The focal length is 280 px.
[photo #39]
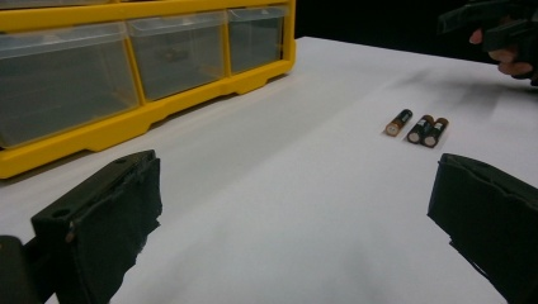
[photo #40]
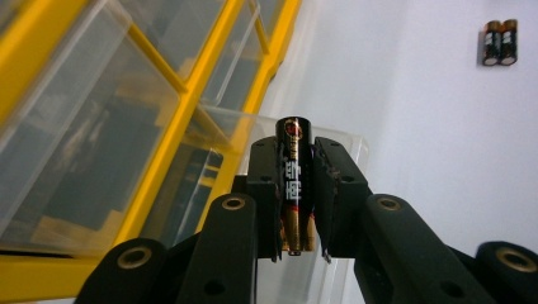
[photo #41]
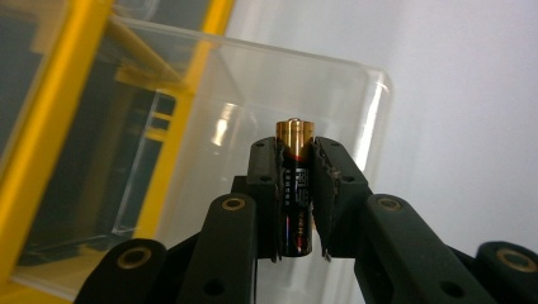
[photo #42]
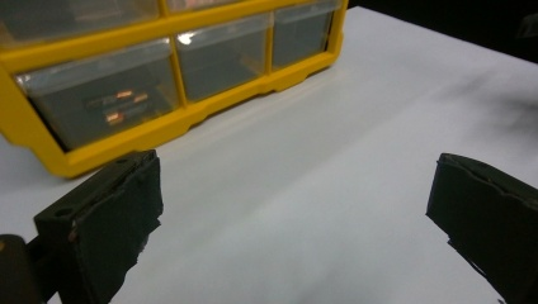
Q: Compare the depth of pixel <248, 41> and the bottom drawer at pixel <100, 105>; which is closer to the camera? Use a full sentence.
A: Of pixel <248, 41> and the bottom drawer at pixel <100, 105>, the lower depth value goes to the bottom drawer at pixel <100, 105>.
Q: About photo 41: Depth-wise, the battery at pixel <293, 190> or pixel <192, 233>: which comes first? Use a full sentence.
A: The nearer to the camera, of the battery at pixel <293, 190> and pixel <192, 233>, is the battery at pixel <293, 190>.
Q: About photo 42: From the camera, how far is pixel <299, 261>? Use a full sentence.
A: The estimated depth of pixel <299, 261> from the camera is 21.3 cm.
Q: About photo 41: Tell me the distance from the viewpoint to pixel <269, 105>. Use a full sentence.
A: The distance from the camera to pixel <269, 105> is 21.0 cm.
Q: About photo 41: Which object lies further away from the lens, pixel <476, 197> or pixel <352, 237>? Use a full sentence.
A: Of pixel <476, 197> and pixel <352, 237>, the camera is farther from pixel <476, 197>.
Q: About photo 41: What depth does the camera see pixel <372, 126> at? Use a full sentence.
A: Pixel <372, 126> is at a depth of 10.7 cm.
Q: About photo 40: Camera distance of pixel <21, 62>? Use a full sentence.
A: Along the camera's viewing axis, pixel <21, 62> is 10.0 cm out.
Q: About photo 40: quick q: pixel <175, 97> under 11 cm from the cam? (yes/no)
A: No.
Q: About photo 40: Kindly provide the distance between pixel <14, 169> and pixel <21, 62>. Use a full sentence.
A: A string stretched from pixel <14, 169> to pixel <21, 62> would measure 3.9 cm.
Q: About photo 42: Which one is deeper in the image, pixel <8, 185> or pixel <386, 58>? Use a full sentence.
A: Of pixel <386, 58> and pixel <8, 185>, the camera is farther from pixel <386, 58>.
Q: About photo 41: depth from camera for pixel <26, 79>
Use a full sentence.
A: The camera sees pixel <26, 79> at a depth of 10.1 cm.
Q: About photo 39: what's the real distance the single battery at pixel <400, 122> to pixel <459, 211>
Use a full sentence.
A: The distance of the single battery at pixel <400, 122> from pixel <459, 211> is about 23.4 cm.
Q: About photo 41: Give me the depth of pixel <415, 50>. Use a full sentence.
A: Pixel <415, 50> is at a depth of 20.5 cm.
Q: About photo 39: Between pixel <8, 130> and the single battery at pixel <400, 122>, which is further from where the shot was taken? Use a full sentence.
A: Given the single battery at pixel <400, 122> and pixel <8, 130>, the farther one from the lens is the single battery at pixel <400, 122>.
